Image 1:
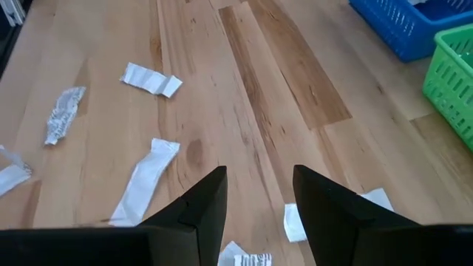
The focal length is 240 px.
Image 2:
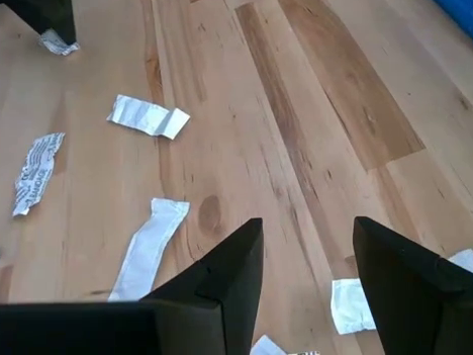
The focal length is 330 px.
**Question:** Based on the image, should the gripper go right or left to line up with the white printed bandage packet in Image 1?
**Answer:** left

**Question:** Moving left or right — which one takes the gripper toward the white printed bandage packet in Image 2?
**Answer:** left

